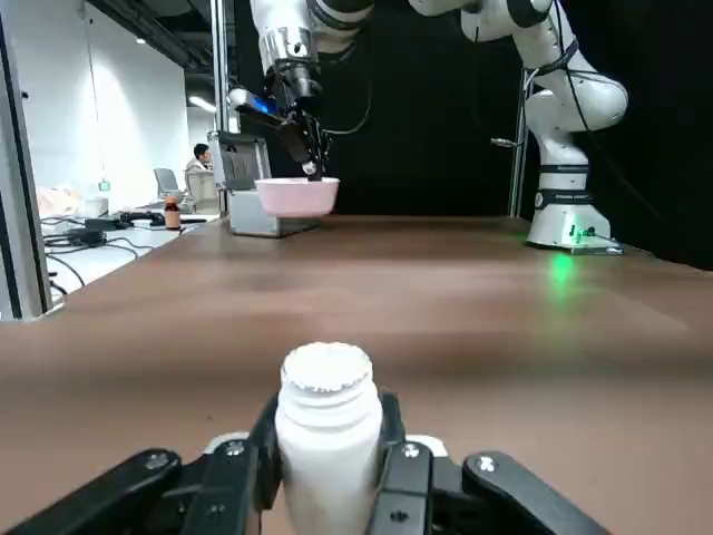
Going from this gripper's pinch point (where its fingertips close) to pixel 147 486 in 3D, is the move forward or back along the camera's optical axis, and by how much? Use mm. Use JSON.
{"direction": "back", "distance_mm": 61}

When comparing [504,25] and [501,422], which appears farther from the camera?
[504,25]

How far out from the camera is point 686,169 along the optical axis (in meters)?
0.910

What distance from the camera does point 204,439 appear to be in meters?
0.314

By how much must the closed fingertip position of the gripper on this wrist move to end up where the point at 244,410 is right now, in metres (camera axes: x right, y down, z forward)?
(-0.085, 0.061, 0.196)

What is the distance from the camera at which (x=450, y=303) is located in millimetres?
634

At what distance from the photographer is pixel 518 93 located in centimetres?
165.7

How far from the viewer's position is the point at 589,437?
12.75 inches

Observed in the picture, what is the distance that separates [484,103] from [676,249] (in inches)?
37.21

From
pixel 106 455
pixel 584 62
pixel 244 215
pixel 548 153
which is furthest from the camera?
pixel 244 215

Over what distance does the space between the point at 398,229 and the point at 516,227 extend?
0.410 meters

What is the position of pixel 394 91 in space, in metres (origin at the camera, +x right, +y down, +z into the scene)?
(0.136, -0.677, 1.605)

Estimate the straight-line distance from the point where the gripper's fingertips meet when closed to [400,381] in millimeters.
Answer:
259

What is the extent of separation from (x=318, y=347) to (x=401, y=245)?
958 mm

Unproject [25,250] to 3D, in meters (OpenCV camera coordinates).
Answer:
(-0.391, -0.027, 0.502)

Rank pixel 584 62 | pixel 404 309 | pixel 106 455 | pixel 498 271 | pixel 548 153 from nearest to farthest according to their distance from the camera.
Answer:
pixel 106 455 → pixel 404 309 → pixel 498 271 → pixel 584 62 → pixel 548 153

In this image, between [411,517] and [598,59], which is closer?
[411,517]

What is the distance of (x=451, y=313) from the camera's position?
590 mm

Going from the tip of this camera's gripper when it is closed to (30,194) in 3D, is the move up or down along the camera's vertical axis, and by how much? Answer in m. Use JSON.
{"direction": "up", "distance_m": 0.143}

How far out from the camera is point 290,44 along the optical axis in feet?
2.508

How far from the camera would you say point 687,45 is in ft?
2.911

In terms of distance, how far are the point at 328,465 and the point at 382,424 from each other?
20mm

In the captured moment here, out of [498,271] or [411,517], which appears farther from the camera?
[498,271]

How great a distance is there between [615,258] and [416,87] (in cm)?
98.1

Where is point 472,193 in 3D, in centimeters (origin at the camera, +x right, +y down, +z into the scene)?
(45.9, -32.2, 173.3)

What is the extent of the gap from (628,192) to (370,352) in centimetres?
94.6

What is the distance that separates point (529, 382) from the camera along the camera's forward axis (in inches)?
15.94
